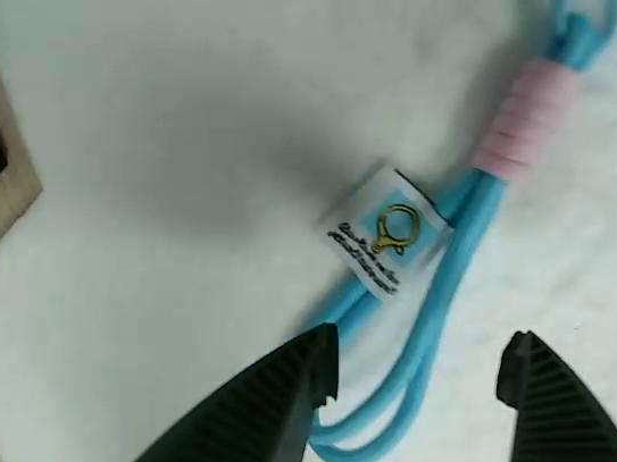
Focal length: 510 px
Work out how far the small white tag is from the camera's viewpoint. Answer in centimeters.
14.9
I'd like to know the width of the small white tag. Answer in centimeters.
2.9
